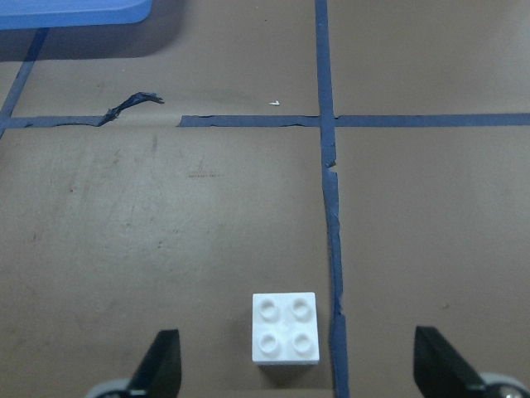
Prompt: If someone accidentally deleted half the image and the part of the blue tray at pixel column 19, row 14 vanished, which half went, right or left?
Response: left

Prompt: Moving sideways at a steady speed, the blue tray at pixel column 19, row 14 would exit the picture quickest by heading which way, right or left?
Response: left

